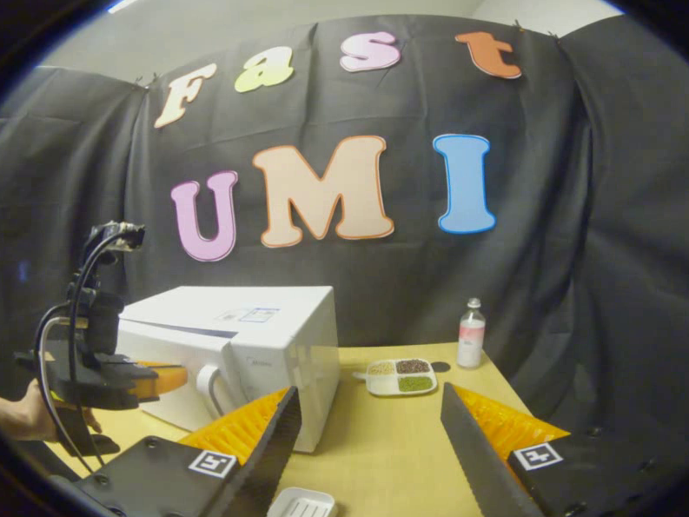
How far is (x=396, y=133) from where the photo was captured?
0.648m

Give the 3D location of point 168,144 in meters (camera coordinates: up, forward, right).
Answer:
(0.466, 0.762, -0.637)

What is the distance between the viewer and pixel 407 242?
0.697m

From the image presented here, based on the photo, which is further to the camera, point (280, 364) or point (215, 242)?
point (215, 242)

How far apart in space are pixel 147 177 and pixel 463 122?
3.465 feet

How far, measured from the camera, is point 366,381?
559 millimetres

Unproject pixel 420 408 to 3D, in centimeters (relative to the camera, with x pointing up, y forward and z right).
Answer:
(-33.0, 45.0, 14.4)

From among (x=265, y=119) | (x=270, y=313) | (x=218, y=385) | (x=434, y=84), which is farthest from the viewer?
(x=265, y=119)

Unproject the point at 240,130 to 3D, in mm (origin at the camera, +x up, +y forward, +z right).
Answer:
(444, 724, -325)

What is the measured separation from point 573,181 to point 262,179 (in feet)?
2.923

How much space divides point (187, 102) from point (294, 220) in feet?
2.272

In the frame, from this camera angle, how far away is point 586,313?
584 millimetres

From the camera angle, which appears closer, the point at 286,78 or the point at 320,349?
the point at 320,349

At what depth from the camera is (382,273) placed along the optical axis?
0.720 meters

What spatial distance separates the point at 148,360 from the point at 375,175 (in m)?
0.672

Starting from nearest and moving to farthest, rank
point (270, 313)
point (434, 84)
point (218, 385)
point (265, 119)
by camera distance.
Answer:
point (218, 385)
point (270, 313)
point (434, 84)
point (265, 119)

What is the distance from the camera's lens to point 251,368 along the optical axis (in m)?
0.308

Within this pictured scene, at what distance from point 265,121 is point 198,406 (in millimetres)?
808

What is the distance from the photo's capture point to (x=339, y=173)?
691 mm

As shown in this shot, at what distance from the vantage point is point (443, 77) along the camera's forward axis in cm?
59.0

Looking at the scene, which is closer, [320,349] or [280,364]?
[280,364]

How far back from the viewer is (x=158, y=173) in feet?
2.567

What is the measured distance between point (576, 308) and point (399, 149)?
0.754 metres
